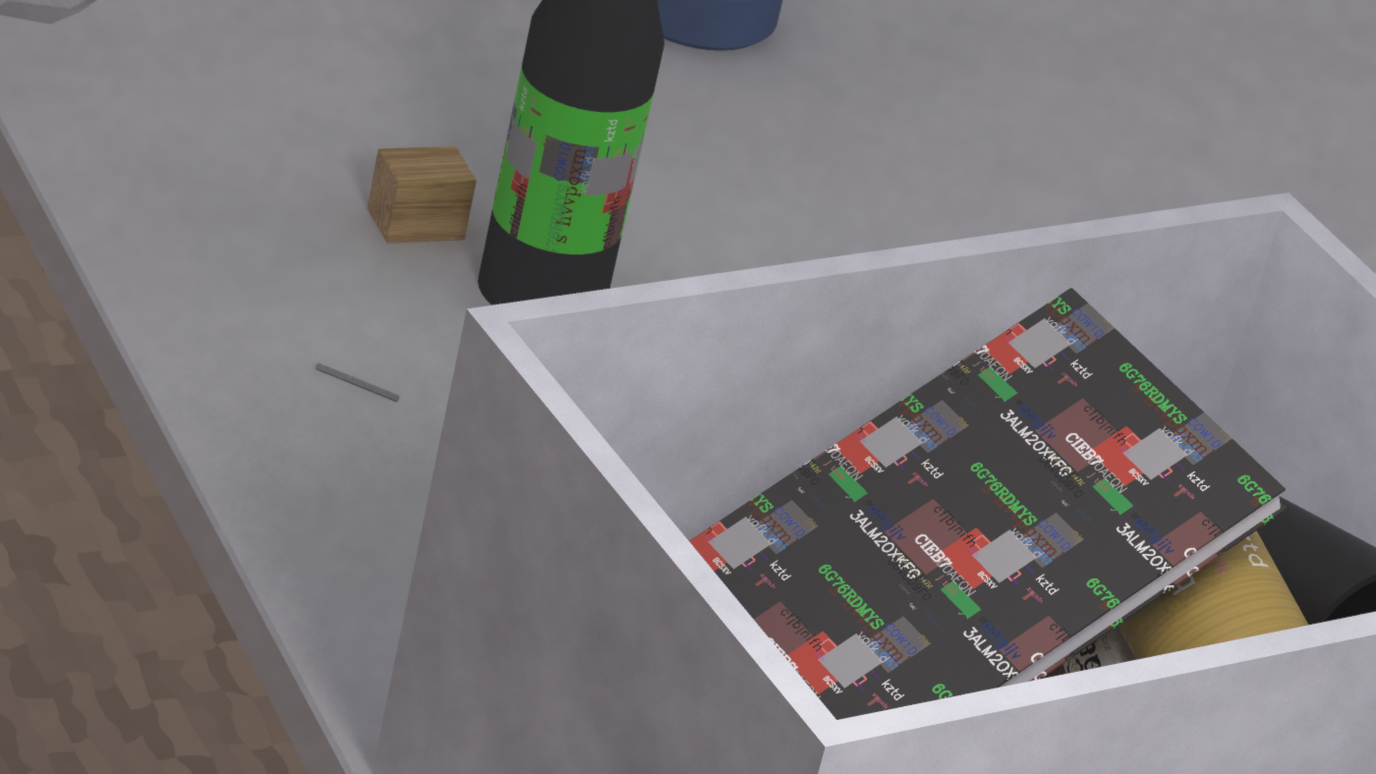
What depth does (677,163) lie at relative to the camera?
88.48 inches

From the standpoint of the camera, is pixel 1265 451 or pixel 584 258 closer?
pixel 1265 451

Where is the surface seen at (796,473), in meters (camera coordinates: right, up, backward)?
(0.040, -0.032, -1.695)

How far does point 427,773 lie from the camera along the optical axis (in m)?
1.776

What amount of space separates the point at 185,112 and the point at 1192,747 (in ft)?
2.464

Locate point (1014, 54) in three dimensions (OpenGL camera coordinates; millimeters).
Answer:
(169, 172, -2405)

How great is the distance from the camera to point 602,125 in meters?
2.048

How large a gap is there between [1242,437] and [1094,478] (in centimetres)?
26.0

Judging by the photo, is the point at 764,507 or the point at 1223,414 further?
the point at 1223,414

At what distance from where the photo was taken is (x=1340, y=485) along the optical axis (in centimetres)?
186.7

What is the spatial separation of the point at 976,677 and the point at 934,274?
0.222m

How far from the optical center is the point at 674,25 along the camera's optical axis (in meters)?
2.335

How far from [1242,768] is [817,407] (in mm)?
251

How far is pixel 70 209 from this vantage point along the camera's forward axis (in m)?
2.108

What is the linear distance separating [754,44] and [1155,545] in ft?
2.487

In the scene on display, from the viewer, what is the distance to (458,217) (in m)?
2.143

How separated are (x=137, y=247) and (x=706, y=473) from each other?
1.323 ft

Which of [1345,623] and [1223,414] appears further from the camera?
[1223,414]

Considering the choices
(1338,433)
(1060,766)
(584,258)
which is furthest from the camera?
(584,258)

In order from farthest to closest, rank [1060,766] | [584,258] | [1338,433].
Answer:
1. [584,258]
2. [1338,433]
3. [1060,766]

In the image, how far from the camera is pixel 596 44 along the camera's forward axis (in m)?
2.027

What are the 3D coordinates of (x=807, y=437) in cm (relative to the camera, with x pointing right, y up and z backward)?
(4.7, -2.0, -181.3)

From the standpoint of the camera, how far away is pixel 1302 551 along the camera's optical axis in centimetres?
175.6
